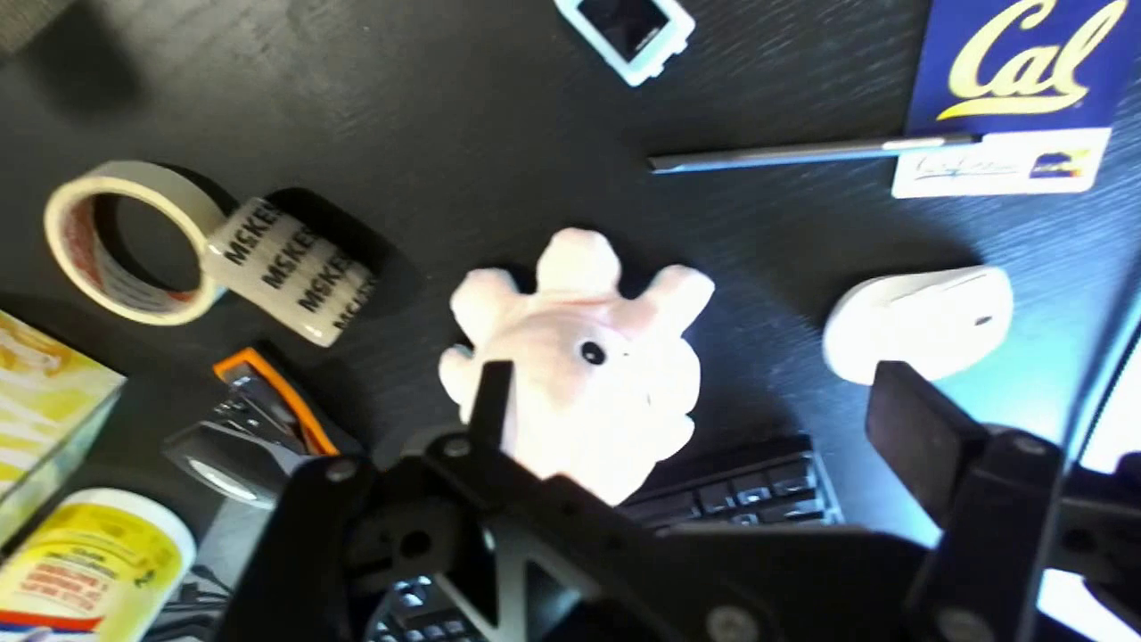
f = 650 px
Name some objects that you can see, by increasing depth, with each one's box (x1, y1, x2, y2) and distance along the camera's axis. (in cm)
blue Cal card: [893, 0, 1141, 198]; 30.0 cm
pink plush toy: [439, 228, 714, 505]; 31.1 cm
grey stylus pen: [648, 134, 981, 174]; 31.4 cm
white computer mouse: [823, 266, 1014, 385]; 34.7 cm
white printed tape roll: [202, 198, 375, 347]; 35.3 cm
white printed tape roll: [45, 161, 226, 325]; 36.4 cm
black orange stapler: [163, 348, 363, 509]; 39.0 cm
black keyboard: [371, 435, 842, 642]; 41.1 cm
yellow cardboard box: [0, 312, 125, 544]; 41.6 cm
yellow plastic bottle: [0, 489, 196, 642]; 47.6 cm

